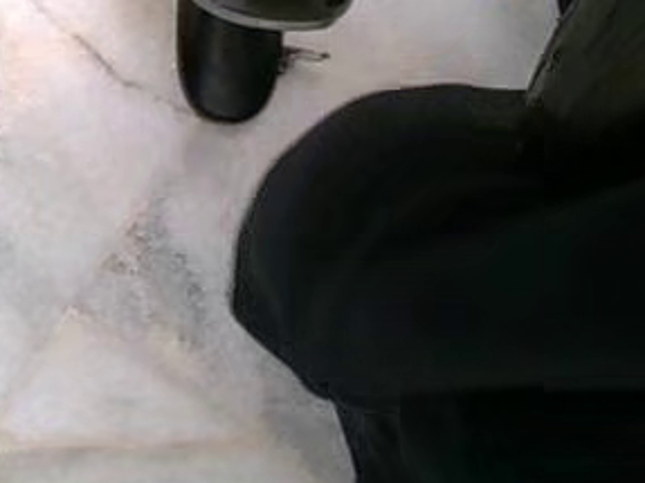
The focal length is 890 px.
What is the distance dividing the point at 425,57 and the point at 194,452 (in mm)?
313

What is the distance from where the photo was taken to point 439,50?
62.0 cm

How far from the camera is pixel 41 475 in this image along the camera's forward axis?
59.5cm

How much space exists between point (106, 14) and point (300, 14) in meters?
0.25

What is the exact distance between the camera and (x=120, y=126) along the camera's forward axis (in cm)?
59.0

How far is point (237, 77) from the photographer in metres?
0.55

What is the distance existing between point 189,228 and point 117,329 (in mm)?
83

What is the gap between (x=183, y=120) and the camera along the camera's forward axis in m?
0.60

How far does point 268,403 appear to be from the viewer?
2.018 feet

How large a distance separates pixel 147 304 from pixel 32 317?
7.7cm

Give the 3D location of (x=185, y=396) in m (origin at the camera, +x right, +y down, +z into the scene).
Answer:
(-0.094, 0.105, 0.606)

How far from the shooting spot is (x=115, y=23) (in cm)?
58.6

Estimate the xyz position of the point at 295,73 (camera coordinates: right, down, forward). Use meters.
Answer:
(-0.019, -0.114, 0.606)

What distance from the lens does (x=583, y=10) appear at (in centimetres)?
8.8

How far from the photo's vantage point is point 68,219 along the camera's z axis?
23.17 inches

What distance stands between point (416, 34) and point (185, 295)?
0.24m

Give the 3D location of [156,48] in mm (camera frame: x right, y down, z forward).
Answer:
(-112, -129, 591)
